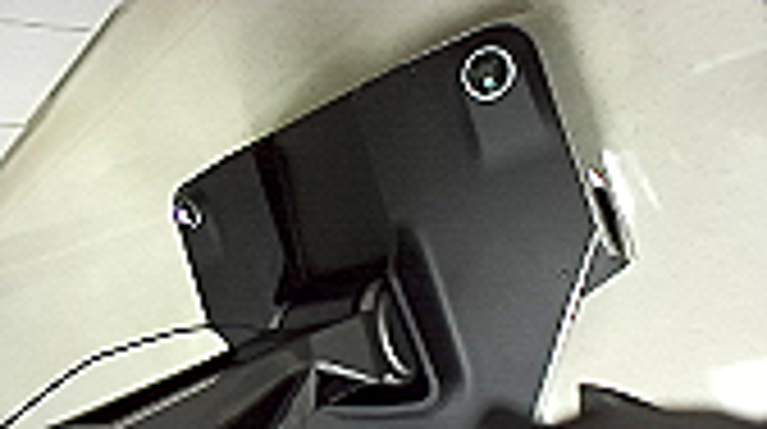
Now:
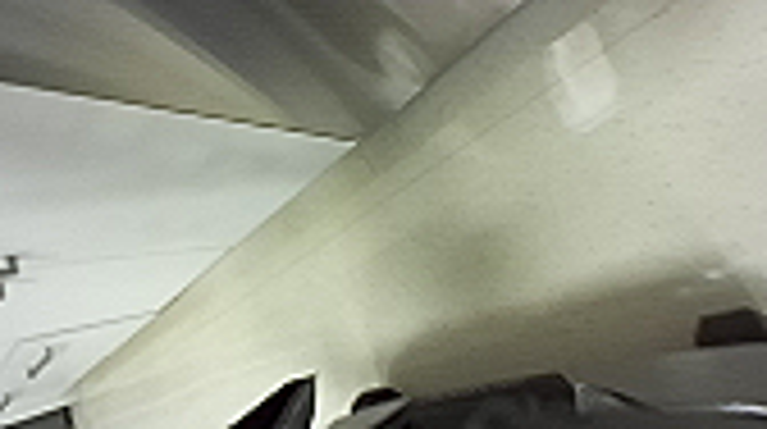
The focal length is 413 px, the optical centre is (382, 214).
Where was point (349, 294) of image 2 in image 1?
[224, 74]
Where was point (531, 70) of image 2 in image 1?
out of view
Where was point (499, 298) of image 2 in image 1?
[359, 57]
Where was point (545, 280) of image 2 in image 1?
[397, 33]
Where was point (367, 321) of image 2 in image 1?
[243, 98]
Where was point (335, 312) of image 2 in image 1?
[212, 95]
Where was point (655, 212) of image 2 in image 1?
out of view
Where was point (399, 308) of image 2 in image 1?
[272, 79]
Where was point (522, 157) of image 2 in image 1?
out of view
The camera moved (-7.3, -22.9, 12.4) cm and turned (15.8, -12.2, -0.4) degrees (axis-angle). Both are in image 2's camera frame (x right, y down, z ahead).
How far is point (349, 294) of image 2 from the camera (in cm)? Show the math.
Same point in image 1: (224, 74)
Lens distortion: small
Corrected for the turn = (224, 74) rotated by (-15.8, 12.2, 0.4) degrees = (325, 197)
Shift in y = 197 - 294 = -97 px
Pixels from centre = 197 - 214 = -17 px
Depth = (focal length * move down - pixels from centre * move ahead) / shift = (413 * (-22.9) - (-17) * 12.4) / (-97) = (-9457.7 - (-210.8)) / (-97) = -9246.9 / (-97) = 95.3 cm
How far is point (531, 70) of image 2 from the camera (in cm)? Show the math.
Same point in image 1: out of view, so can't triangulate
Depth by eye ≈ 69.4 cm
